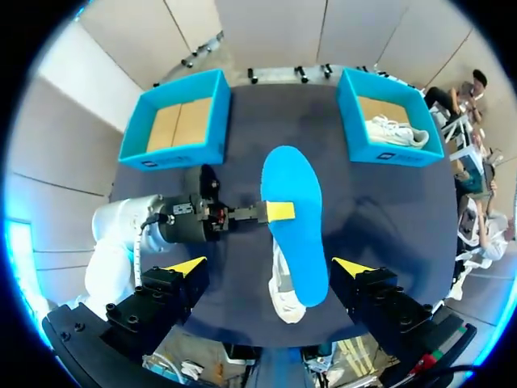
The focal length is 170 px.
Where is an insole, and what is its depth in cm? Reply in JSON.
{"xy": [289, 179], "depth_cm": 24.4}
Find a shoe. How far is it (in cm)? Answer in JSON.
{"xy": [383, 129], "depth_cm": 42.4}
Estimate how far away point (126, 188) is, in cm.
54.1
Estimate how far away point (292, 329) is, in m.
0.440
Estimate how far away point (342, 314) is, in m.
0.437
